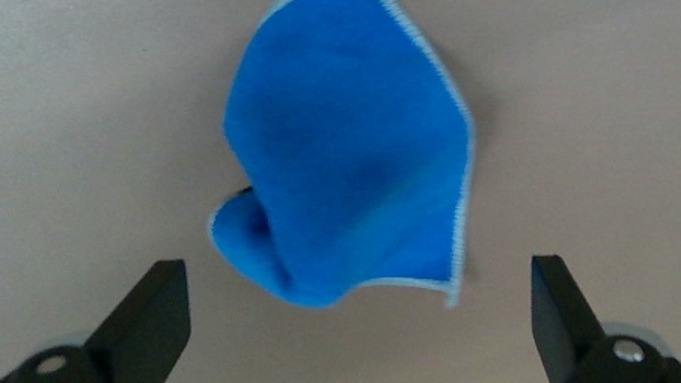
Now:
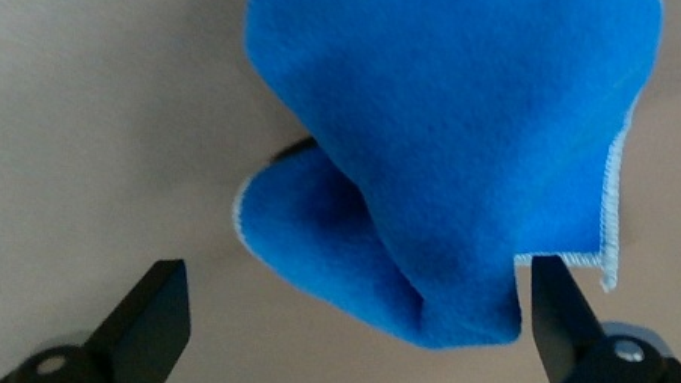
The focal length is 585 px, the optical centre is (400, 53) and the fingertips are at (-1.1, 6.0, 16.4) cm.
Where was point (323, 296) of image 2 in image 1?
[246, 273]
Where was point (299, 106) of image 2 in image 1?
[244, 163]
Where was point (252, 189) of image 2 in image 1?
[222, 209]
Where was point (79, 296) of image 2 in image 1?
[110, 270]
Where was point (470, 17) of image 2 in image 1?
[343, 122]
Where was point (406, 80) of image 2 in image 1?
[300, 155]
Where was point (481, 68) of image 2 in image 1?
[343, 153]
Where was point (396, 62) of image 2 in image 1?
[296, 144]
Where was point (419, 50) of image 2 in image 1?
[310, 138]
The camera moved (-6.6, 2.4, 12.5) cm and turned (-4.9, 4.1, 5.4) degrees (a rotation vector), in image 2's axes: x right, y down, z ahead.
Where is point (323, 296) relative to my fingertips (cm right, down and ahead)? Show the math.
Same point in image 1: (246, 273)
Lens distortion: small
With the camera's turn undone = (246, 273) rotated by (4.9, -4.1, -5.4) degrees = (225, 237)
Disparity in x = 225 - 323 = -98 px
Pixels from centre = 225 - 400 = -175 px
Depth = (focal length · move right - pixels from centre · move ahead) / disparity = (585 · (-6.6) - (-175) · 12.5) / (-98) = (-3861 - (-2187.5)) / (-98) = -1673.5 / (-98) = 17.1 cm
Right of the camera = (x - centre x) · depth / focal length = (323 - 400) · 17.1 / 585 = -2.3 cm
Down from the camera = (y - centre y) · depth / focal length = (296 - 53) · 17.1 / 585 = 7.1 cm
Offset = (right, down, depth) - fingertips = (-2.3, 7.1, 17.1) - (-1.1, 6.0, 16.4) = (-1.2, 1.1, 0.7) cm
Is that point where the fingertips would close? maybe
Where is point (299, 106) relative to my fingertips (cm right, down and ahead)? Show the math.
Same point in image 1: (244, 163)
Lens distortion: small
With the camera's turn undone = (244, 163) rotated by (4.9, -4.1, -5.4) degrees = (210, 130)
Disparity in x = 210 - 299 = -89 px
Pixels from centre = 210 - 400 = -190 px
Depth = (focal length · move right - pixels from centre · move ahead) / disparity = (585 · (-6.6) - (-190) · 12.5) / (-89) = (-3861 - (-2375)) / (-89) = -1486 / (-89) = 16.7 cm
Right of the camera = (x - centre x) · depth / focal length = (299 - 400) · 16.7 / 585 = -2.9 cm
Down from the camera = (y - centre y) · depth / focal length = (106 - 53) · 16.7 / 585 = 1.5 cm
Offset = (right, down, depth) - fingertips = (-2.9, 1.5, 16.7) - (-1.1, 6.0, 16.4) = (-1.8, -4.5, 0.3) cm
Is that point where the fingertips would close? no
